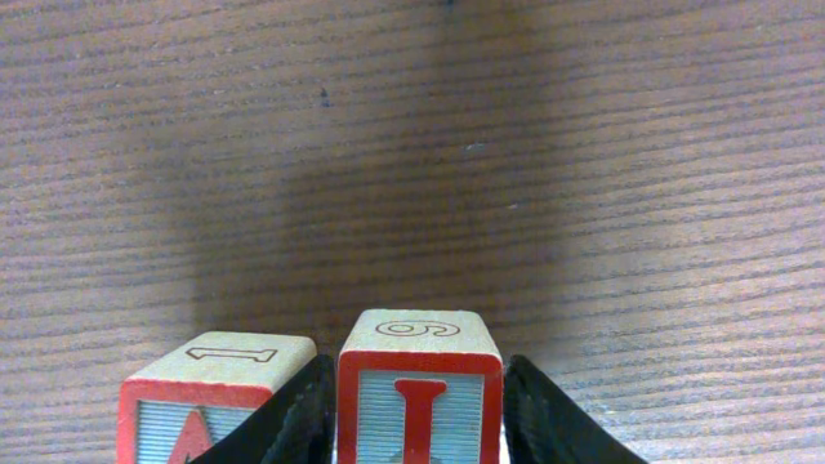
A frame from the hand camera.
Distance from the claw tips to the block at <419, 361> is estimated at 2.3 centimeters.
